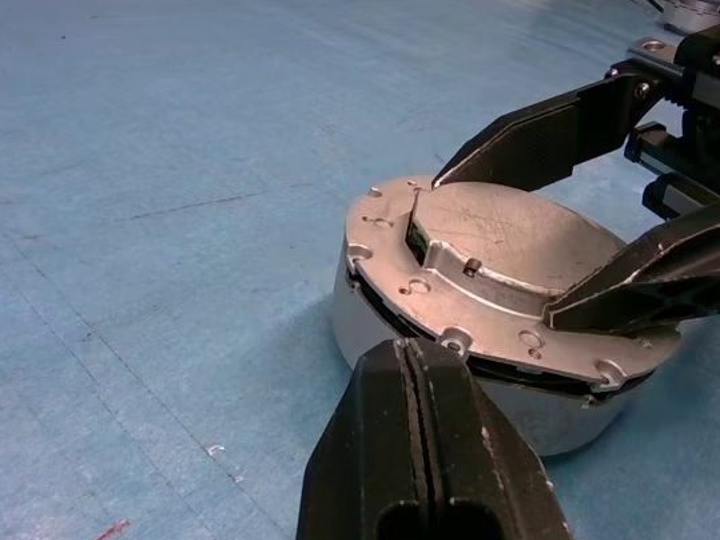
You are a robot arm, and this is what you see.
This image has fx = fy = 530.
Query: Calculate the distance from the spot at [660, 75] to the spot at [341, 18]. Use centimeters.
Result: 33.7 cm.
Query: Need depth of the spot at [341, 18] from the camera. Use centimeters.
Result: 44.3 cm.
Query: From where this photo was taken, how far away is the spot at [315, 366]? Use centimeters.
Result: 15.3 cm.
